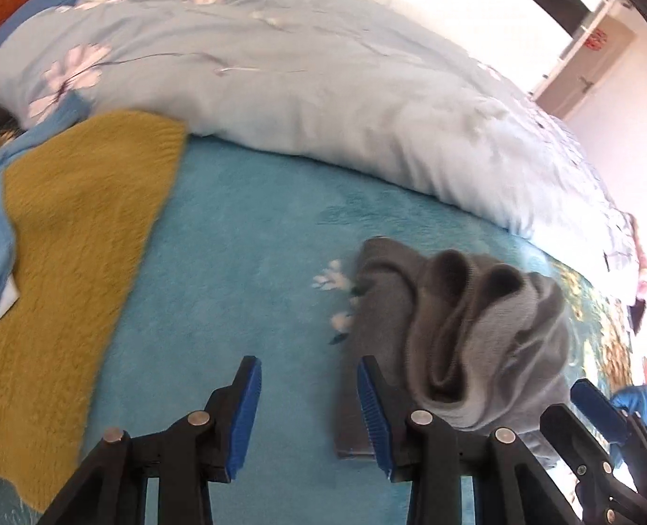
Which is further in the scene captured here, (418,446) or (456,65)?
(456,65)

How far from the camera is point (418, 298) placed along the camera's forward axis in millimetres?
223

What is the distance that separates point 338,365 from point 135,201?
0.207 metres

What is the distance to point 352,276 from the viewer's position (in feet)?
0.812

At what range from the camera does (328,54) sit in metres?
0.317

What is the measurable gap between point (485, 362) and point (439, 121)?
288mm

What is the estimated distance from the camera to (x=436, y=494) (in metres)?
0.044

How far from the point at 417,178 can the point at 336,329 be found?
0.202m

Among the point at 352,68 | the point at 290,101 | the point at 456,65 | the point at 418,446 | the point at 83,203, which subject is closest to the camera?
the point at 418,446

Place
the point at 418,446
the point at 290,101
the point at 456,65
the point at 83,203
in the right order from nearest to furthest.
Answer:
1. the point at 418,446
2. the point at 83,203
3. the point at 290,101
4. the point at 456,65

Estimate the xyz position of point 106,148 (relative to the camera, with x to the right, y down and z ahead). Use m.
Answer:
(-0.185, -0.106, 0.186)

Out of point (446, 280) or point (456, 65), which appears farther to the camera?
point (456, 65)

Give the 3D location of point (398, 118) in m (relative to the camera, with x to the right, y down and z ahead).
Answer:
(0.085, -0.162, 0.290)

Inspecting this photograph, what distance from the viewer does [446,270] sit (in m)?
0.224

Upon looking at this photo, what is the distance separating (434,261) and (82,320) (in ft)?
0.888

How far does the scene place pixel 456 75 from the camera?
0.455 meters

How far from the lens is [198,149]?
0.259 m

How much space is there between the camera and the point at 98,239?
6.59 inches

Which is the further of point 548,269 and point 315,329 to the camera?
point 548,269

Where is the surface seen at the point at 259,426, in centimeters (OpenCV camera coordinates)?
(-4.2, 11.0, 16.9)

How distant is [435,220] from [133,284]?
30.9cm

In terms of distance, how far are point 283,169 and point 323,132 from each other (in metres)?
0.058

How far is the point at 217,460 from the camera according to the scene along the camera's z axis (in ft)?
0.188
